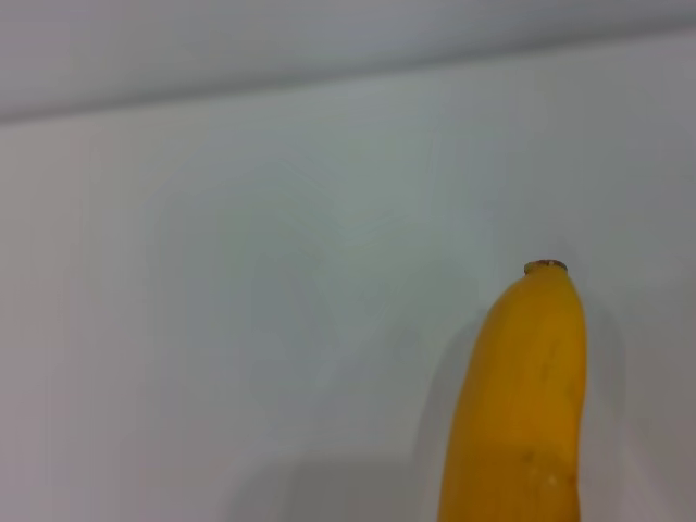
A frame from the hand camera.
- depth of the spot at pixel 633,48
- 0.398 metres.
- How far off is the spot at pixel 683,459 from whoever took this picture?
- 0.250 metres.
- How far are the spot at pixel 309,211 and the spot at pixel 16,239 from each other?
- 0.145 metres.
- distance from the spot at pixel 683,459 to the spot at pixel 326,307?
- 0.153 metres.
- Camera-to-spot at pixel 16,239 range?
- 0.330 metres.
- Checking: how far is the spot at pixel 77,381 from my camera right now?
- 0.282 metres.
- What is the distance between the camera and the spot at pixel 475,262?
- 0.308 metres.
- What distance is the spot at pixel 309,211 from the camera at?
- 0.332 metres.
